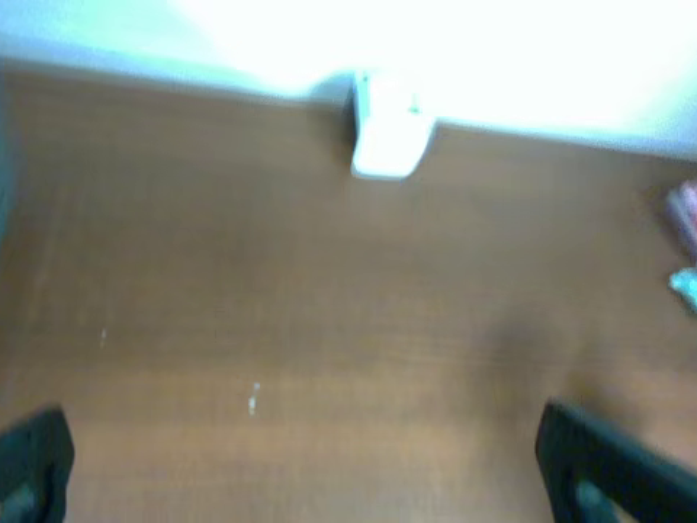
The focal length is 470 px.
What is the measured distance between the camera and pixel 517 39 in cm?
68.0

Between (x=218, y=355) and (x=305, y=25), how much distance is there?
441 mm

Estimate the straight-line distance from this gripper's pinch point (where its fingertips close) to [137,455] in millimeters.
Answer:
344

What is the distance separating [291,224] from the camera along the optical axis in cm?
54.7

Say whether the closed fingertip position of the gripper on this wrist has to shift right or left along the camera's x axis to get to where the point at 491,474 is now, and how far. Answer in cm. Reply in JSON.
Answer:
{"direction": "right", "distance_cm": 14.2}

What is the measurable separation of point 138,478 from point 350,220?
1.163 ft

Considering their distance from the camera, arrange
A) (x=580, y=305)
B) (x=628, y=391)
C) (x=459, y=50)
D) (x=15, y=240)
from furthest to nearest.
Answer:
(x=459, y=50) > (x=580, y=305) > (x=628, y=391) > (x=15, y=240)

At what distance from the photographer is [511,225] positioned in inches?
25.71

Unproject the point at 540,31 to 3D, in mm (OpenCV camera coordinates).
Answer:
(265, -320, 675)

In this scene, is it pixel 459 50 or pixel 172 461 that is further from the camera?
pixel 459 50

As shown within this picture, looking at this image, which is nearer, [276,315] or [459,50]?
[276,315]

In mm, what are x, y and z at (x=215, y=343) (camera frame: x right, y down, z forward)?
(-128, 78, 442)

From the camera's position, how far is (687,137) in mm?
900

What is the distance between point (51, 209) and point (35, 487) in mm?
474

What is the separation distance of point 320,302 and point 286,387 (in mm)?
100

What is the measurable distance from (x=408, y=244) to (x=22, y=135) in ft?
1.536

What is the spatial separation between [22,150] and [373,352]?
44.7 cm

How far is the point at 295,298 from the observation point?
495 mm

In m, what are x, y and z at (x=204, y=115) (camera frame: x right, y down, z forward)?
(-0.190, -0.192, 0.604)

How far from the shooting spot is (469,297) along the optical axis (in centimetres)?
56.4

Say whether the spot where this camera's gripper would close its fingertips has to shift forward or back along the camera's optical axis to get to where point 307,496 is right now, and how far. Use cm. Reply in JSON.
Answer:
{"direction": "forward", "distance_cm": 29.9}

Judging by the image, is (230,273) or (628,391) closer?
(230,273)

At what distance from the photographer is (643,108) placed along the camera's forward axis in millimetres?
826

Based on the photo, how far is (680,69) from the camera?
2.515 feet

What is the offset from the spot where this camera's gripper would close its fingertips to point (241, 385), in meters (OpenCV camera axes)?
(-0.090, 0.080, 0.332)

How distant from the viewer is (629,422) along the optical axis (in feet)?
1.744

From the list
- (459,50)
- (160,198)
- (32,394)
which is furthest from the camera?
(459,50)
